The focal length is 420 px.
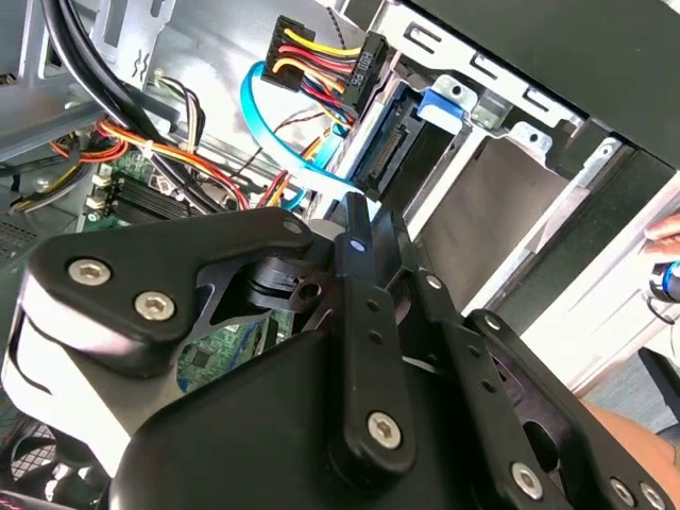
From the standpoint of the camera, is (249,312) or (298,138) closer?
(249,312)

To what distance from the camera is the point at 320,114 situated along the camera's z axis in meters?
0.31

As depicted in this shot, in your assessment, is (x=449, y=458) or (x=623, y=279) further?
(x=623, y=279)

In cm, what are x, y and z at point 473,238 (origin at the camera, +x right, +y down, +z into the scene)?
(8.3, -0.9, 25.9)

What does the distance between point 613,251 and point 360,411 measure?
1.235 feet

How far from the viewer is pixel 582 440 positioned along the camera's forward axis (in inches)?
3.42

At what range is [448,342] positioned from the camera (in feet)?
0.31

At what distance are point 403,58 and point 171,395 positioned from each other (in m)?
0.14

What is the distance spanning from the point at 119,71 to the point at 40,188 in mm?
142

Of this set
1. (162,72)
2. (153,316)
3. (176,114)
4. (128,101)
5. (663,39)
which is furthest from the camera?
(176,114)

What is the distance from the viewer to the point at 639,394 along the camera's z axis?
1587 millimetres

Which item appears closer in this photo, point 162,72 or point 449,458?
point 449,458

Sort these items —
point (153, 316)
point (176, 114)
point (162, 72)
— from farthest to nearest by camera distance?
point (176, 114), point (162, 72), point (153, 316)

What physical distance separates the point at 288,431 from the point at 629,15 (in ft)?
0.49

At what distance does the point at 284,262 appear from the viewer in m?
0.11

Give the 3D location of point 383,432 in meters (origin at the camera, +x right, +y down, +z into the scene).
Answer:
(0.007, 0.028, 0.065)

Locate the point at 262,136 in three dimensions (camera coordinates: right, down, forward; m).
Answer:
(-0.029, -0.044, 0.157)

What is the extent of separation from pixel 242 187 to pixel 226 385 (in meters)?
0.28

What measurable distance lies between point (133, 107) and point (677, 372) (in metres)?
0.94

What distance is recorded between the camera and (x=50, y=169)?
1.043 feet

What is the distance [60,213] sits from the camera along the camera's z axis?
34.1 cm

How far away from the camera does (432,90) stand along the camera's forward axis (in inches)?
6.02

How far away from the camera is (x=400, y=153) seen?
0.17m
